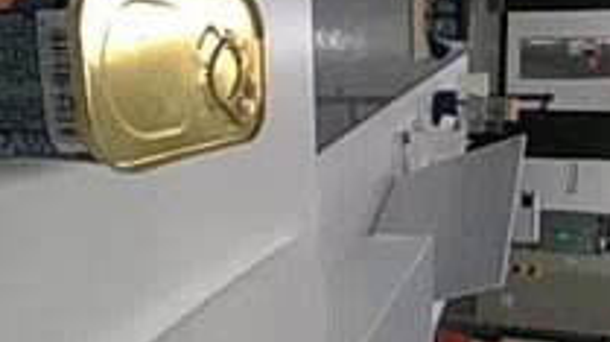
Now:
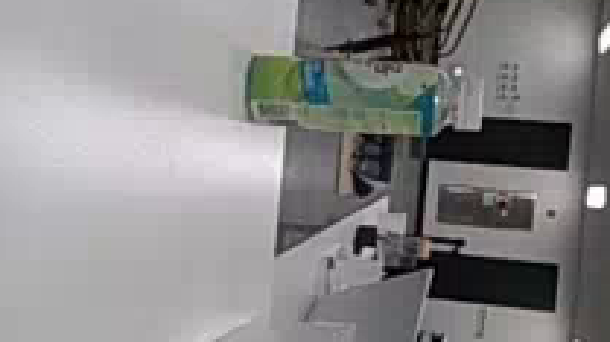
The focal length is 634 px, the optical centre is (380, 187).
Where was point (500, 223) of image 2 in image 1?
[589, 73]
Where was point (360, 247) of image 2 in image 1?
[439, 115]
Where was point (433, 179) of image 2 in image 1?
[514, 33]
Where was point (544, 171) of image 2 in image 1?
out of view
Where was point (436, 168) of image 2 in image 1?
[516, 20]
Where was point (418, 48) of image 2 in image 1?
out of view
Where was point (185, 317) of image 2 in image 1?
[166, 265]
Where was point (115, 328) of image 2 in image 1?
[4, 324]
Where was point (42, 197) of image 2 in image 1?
out of view
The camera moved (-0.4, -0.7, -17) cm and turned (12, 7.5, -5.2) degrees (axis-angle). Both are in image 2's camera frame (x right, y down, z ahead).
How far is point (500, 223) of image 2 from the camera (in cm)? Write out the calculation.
In image 1: (589, 73)
Lens distortion: small
With the camera's turn undone = (589, 73) rotated by (-12, -7.5, 5.2) degrees = (501, 223)
Shift in x = 501 - 500 = 1 px, too small to triangulate
Depth by eye ~ 1072.0 cm
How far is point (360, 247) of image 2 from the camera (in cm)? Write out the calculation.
In image 1: (439, 115)
Lens distortion: small
With the camera's turn undone = (439, 115) rotated by (-12, -7.5, 5.2) degrees = (356, 250)
Shift in x = 356 - 360 = -4 px, too small to triangulate
Depth by eye ~ 156.6 cm
